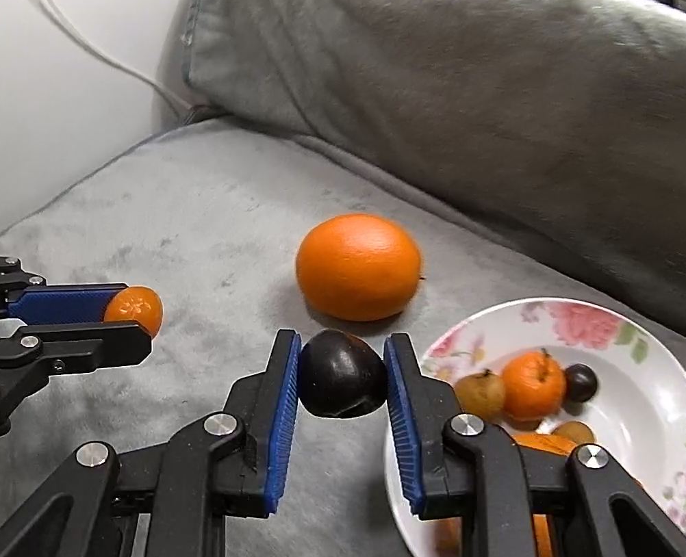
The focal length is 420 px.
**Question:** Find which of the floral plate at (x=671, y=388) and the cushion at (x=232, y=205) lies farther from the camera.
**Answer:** The cushion is further.

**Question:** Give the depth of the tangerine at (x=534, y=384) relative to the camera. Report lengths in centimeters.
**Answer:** It's roughly 19.2 centimeters from the lens.

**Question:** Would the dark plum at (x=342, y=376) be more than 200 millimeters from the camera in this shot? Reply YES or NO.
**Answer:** NO

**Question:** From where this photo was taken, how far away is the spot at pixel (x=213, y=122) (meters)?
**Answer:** Roughly 0.458 meters.

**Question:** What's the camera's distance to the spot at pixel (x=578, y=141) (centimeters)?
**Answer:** The spot at pixel (x=578, y=141) sits about 21.8 centimeters away.

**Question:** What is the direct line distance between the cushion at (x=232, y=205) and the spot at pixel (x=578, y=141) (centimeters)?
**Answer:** Roughly 28.0 centimeters.

